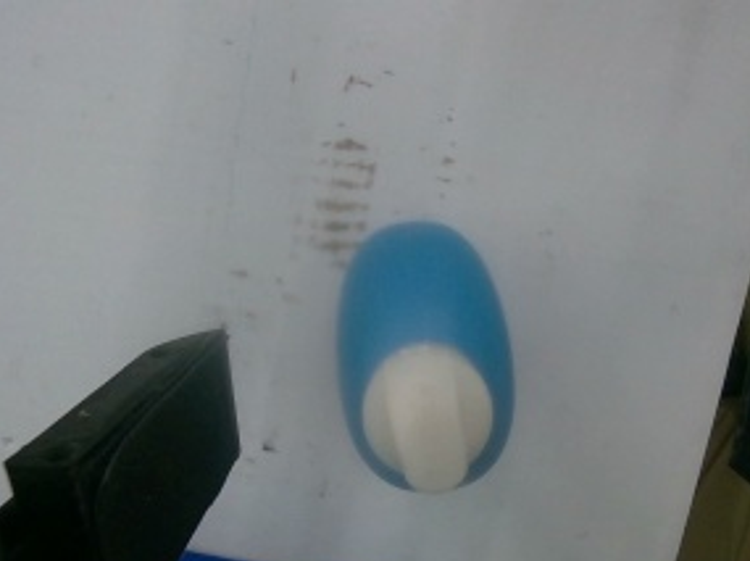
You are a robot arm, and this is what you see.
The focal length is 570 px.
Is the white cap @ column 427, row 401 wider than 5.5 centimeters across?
no
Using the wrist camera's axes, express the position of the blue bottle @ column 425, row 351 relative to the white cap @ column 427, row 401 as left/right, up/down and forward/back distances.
0.1 centimeters left, 1.1 centimeters up and 1.0 centimeters forward
